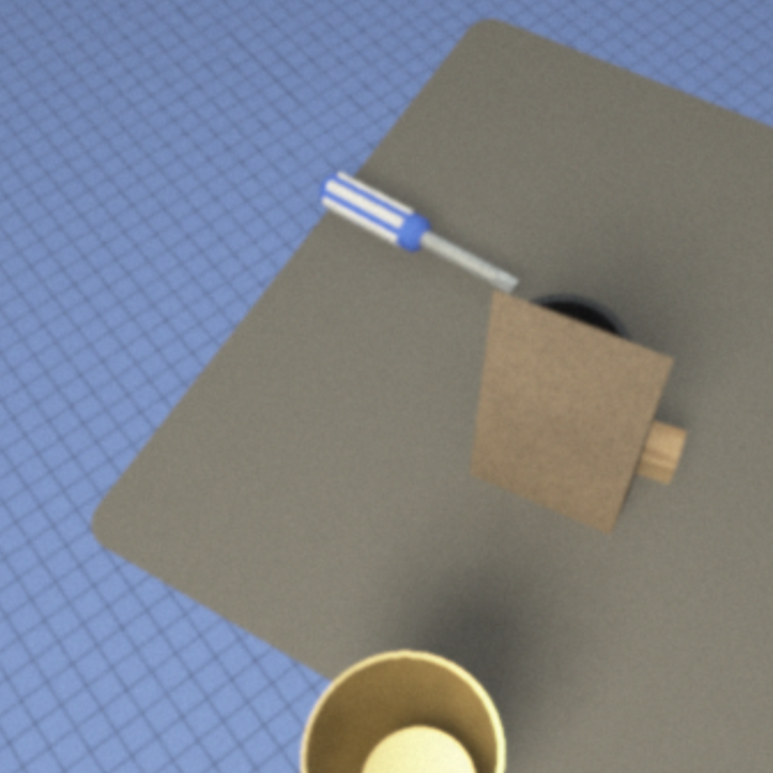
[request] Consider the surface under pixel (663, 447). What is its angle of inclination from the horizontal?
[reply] About 0°
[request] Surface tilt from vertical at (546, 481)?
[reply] About 11°
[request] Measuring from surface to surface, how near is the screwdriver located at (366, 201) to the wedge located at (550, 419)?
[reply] About 0.065 m
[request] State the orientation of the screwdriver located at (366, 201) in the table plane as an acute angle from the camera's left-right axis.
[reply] About 36°
